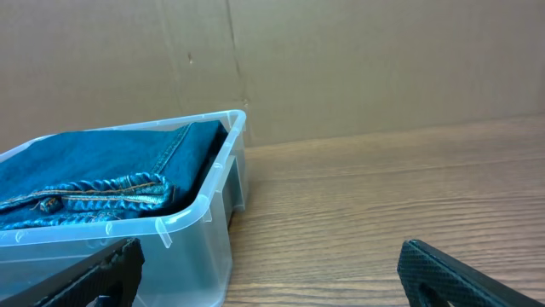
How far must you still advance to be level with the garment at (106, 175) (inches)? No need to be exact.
Depth-wise, along the approach, the garment at (106, 175) lies in front of the fingers by 7 in.
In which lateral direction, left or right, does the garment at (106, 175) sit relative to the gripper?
Compared with the jaws, the garment at (106, 175) is off to the left.
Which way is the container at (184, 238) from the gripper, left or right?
To line up with the container at (184, 238), the gripper must shift left.
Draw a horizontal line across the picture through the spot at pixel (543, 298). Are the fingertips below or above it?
In the picture, the fingertips are above the spot at pixel (543, 298).
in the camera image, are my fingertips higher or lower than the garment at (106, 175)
In the camera image, the fingertips appear lower than the garment at (106, 175).
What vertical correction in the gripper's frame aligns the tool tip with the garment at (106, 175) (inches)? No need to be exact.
For the arm to point straight at the garment at (106, 175), its up/down shift in the gripper's own frame is 3 in down.
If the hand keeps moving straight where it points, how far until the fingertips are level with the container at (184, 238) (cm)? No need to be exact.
The approach-axis offset between the TCP and the container at (184, 238) is 10 cm.
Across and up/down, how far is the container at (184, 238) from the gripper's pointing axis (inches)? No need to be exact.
In the end effector's frame, pointing the fingers straight at the container at (184, 238) calls for a shift of 3 in left and 3 in down.
